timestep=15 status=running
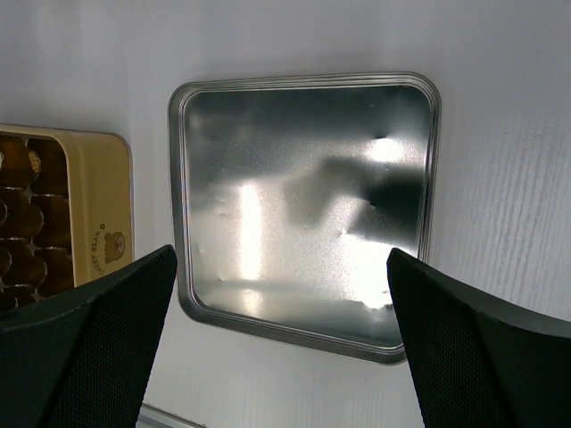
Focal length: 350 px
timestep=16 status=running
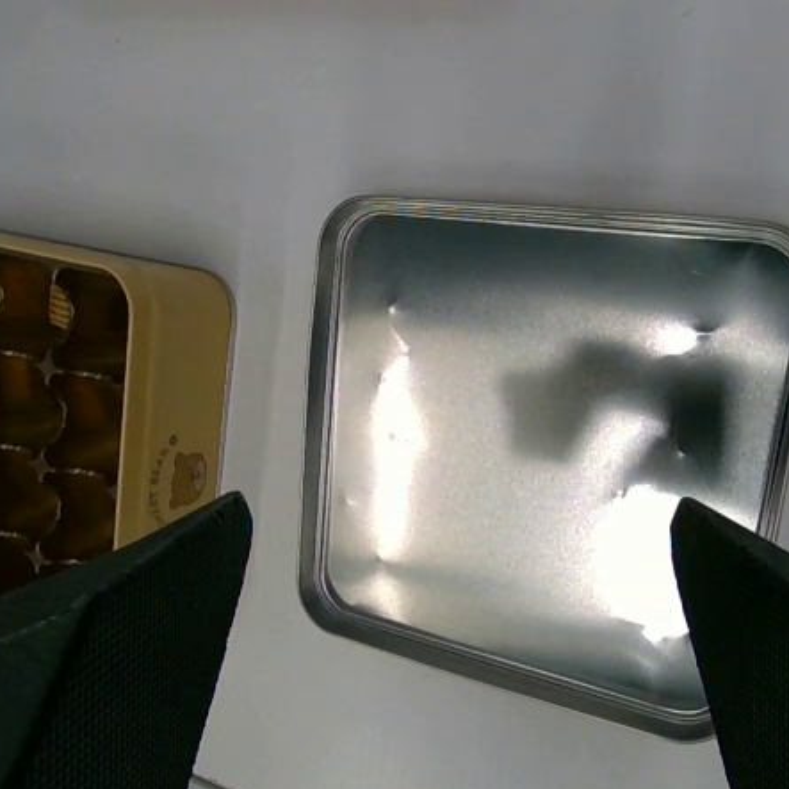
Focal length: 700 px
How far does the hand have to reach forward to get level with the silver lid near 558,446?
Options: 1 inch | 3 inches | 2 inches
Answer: 3 inches
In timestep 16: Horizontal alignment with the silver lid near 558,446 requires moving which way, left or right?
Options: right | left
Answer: right
